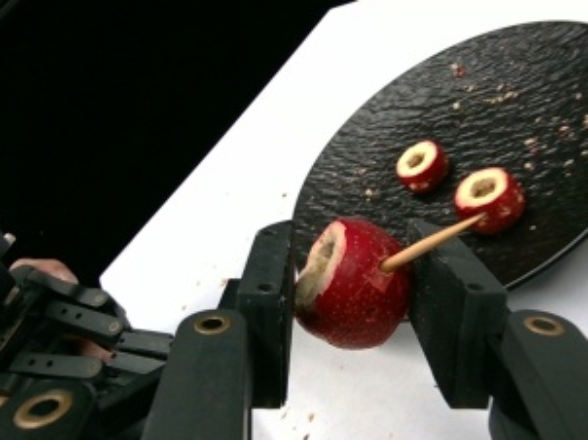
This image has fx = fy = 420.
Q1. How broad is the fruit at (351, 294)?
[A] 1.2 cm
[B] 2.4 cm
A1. B

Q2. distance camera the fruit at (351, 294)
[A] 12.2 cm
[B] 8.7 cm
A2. B

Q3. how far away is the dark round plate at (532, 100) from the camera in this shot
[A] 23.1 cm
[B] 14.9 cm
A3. A

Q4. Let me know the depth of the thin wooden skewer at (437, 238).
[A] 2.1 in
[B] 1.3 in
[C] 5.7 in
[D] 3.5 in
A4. D

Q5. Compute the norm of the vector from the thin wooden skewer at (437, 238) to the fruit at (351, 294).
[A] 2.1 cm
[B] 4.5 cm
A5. A

